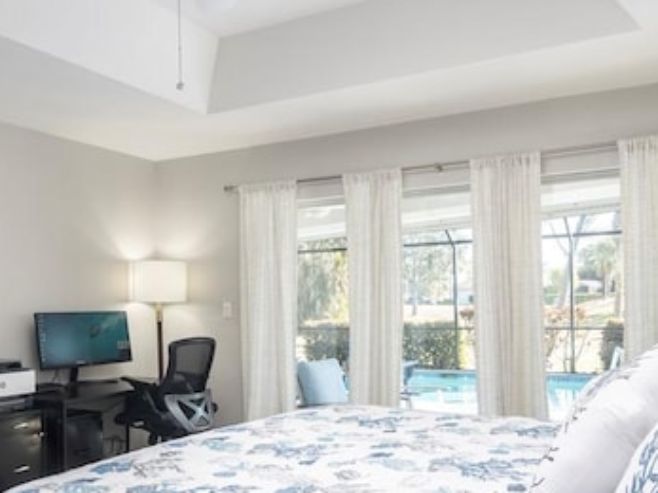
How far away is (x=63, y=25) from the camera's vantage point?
3250mm

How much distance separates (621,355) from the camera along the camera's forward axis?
4169 mm

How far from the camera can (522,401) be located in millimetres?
4226

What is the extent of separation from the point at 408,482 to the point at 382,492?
0.43ft

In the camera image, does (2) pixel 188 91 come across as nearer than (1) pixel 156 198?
Yes

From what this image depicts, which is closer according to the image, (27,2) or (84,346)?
(27,2)

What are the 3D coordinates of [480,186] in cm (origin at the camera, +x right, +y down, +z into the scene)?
(89, -35, 445)

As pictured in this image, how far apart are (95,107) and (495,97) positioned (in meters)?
2.30

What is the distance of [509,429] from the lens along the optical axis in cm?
272

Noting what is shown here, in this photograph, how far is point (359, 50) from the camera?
3885mm

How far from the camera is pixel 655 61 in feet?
12.5

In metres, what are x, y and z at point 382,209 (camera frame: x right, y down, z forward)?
(0.33, -0.23, 4.73)

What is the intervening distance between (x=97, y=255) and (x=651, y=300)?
3488 millimetres

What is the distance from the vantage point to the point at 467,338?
4.63 m

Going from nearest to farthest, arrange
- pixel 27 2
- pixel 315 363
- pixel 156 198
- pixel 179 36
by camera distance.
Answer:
pixel 27 2 → pixel 179 36 → pixel 315 363 → pixel 156 198

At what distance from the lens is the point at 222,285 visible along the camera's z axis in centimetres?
527

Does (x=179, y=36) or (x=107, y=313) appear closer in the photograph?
(x=179, y=36)

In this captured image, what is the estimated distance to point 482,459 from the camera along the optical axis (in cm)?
219

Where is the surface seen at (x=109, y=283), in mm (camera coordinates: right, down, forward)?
(-1610, 268, 5007)

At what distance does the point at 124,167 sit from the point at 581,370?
3.41m

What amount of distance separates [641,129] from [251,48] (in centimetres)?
220

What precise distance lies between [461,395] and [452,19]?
2.28m

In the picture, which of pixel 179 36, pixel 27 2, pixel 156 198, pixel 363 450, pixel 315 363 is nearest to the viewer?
pixel 363 450
